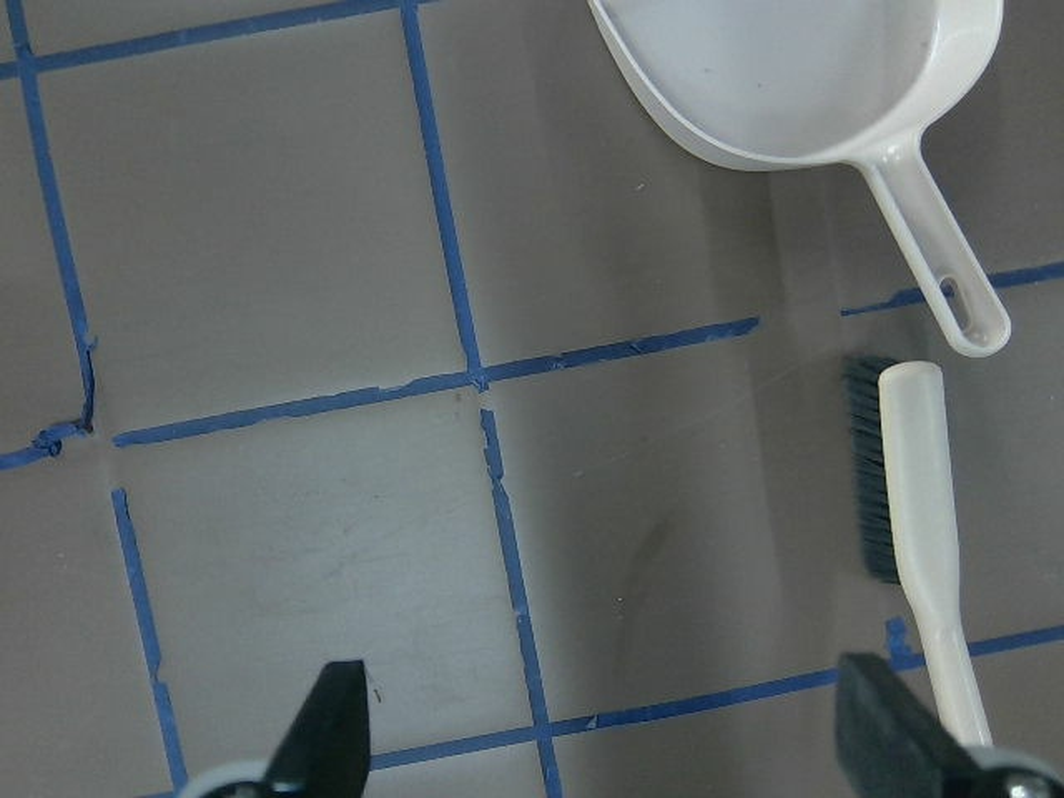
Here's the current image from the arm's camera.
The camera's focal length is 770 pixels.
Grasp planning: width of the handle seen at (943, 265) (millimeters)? 33 mm
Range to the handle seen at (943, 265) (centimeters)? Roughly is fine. 42 cm
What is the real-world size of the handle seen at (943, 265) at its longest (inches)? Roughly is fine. 5 in
